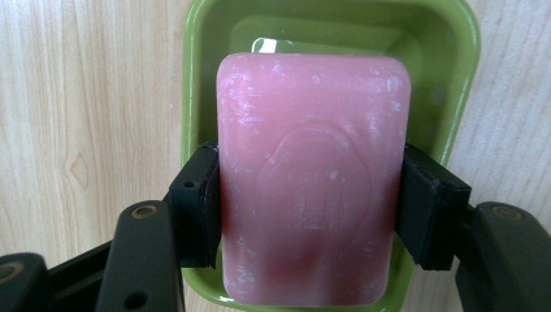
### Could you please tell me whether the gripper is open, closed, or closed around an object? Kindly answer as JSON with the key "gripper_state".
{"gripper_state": "closed around an object"}

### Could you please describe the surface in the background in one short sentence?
It is a light surface with a wood-grain look.

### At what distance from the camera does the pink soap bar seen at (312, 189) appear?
7.3 centimeters.

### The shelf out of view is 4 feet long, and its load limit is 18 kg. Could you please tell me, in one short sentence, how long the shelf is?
The shelf is 4 feet long.

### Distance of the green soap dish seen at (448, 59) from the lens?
8.5 centimeters.

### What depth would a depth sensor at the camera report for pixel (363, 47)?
10.9 centimeters.

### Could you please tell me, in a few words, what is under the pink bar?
A green dish

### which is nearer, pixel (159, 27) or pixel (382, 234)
Pixel (382, 234).

